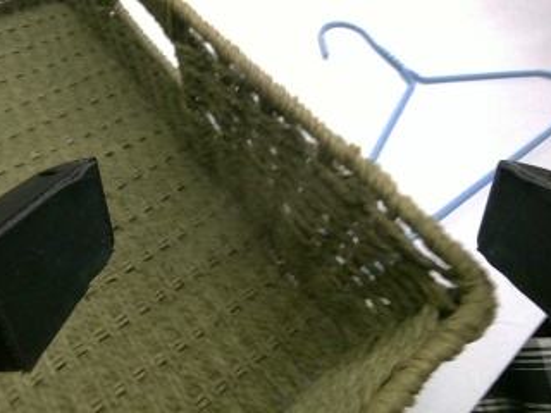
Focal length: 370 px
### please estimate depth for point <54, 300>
about 6.8 centimetres

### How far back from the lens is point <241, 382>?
about 17.9 centimetres

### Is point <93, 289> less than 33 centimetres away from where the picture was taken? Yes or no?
yes

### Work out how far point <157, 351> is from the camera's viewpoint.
about 18.1 centimetres

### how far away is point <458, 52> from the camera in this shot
about 35.4 centimetres

